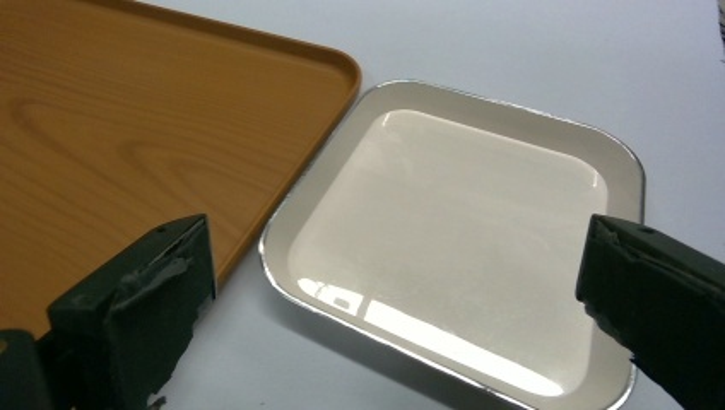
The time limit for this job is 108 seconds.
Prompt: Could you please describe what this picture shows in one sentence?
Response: A cream-coloured, square tray with rounded corners and a shiny silver rim sits next to a brown wood-patterned tray, with two dark gripper fingers reaching in from the sides.

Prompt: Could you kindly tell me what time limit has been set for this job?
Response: The time limit for this job is 108 seconds.

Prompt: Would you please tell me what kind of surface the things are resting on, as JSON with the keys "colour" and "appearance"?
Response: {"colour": "pale greyish white", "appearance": "plain and flat"}

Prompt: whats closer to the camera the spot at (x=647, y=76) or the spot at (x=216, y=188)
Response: spot at (x=216, y=188)

